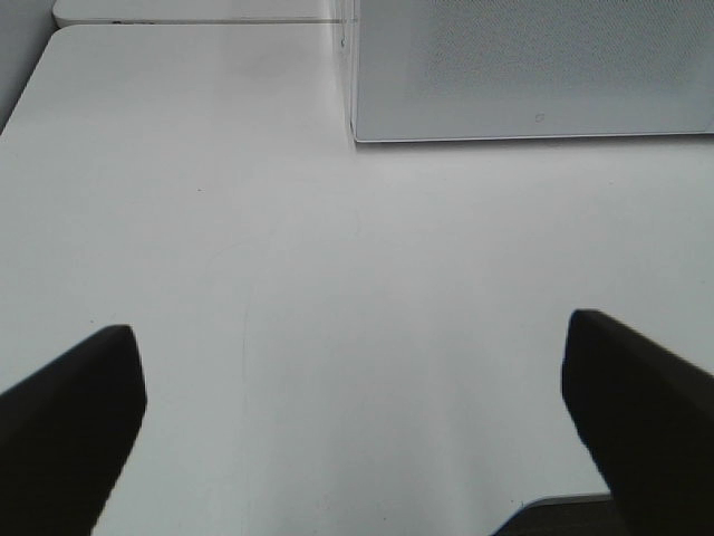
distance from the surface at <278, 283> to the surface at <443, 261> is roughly 14.0cm
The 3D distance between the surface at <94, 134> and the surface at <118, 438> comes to 52.3cm.
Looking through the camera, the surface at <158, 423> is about 37.1cm away.
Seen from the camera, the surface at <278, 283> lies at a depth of 44.8cm.
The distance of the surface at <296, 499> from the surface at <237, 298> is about 15.9cm.
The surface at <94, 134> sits 56.1cm from the camera.
